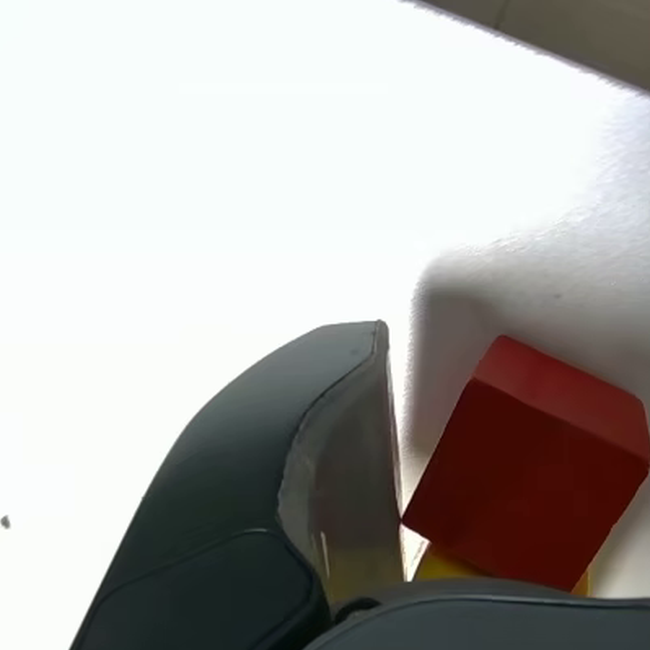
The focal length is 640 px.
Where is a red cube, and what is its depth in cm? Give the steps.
Location: (541, 460)
Opposite edges: (447, 428), (620, 514)
Size in the image = √((620 − 447)² + (514 − 428)²) = 193 px
Physical size ≈ 3.7 cm
Distance from the camera = focal length × physical size / size in the image = 640 × 3.7 / 193 = 12.3 cm
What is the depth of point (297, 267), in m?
0.18
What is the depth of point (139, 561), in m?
0.07
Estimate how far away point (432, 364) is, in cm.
17.4
